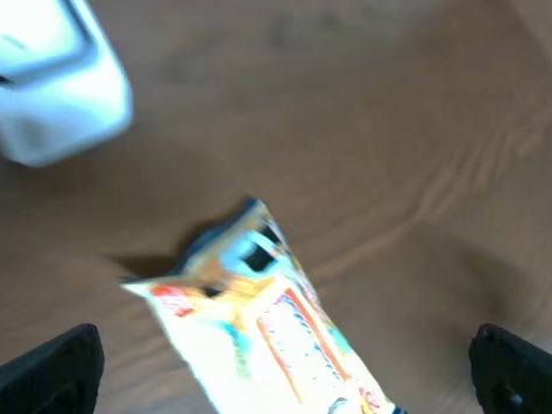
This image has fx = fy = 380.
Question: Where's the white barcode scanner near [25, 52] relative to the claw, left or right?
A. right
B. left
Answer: B.

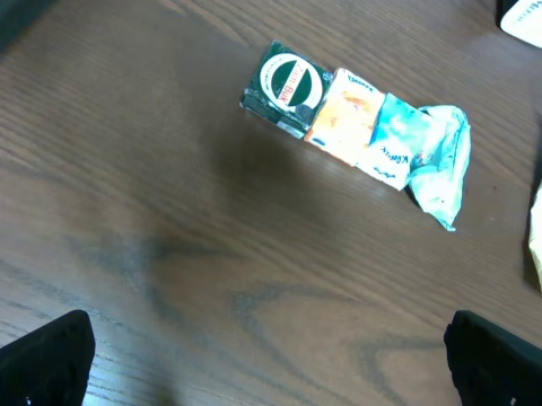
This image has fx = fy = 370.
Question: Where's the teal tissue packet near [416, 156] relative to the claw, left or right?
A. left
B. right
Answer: B.

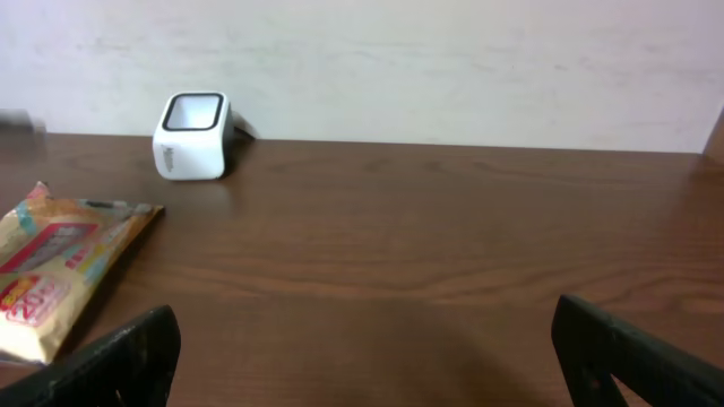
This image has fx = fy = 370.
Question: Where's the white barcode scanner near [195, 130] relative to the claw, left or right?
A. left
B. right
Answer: A.

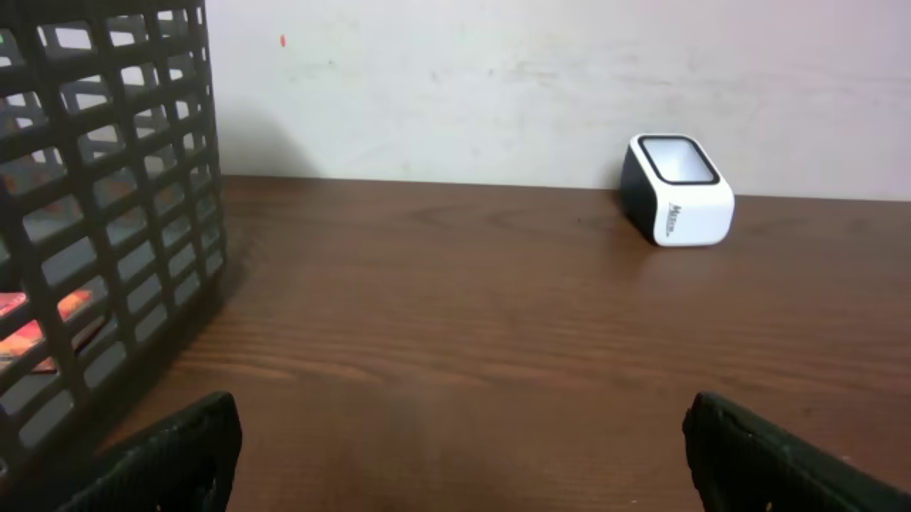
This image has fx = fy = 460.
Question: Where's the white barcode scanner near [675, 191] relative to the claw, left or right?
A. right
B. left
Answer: A.

